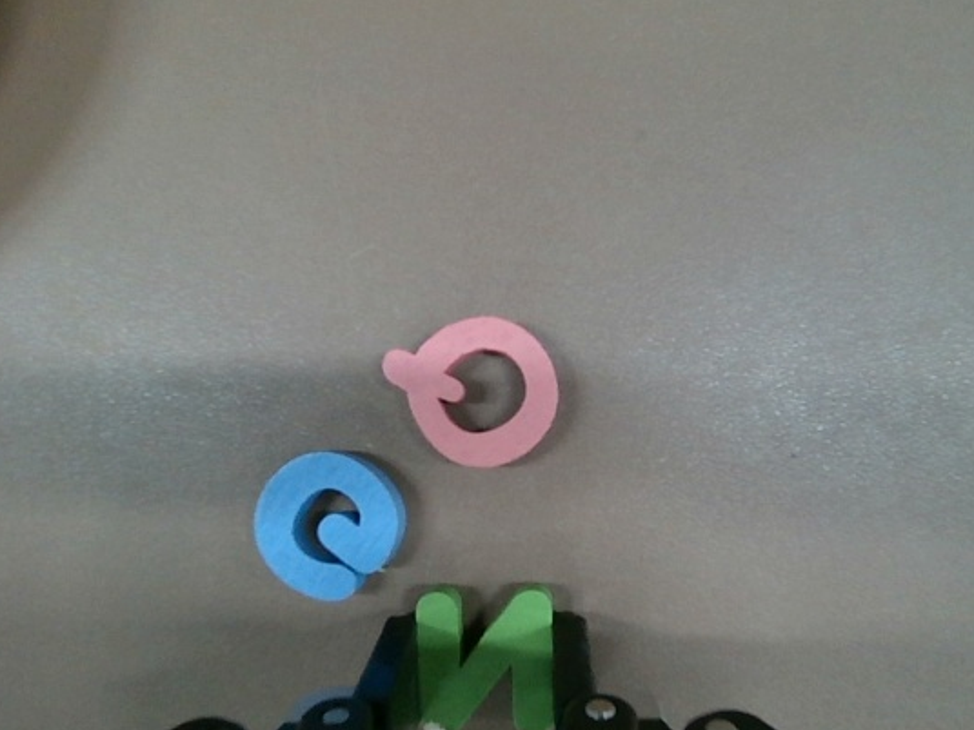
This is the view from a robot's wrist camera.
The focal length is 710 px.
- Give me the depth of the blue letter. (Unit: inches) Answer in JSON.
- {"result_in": 6.1}
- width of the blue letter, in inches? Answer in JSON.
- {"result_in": 1.3}
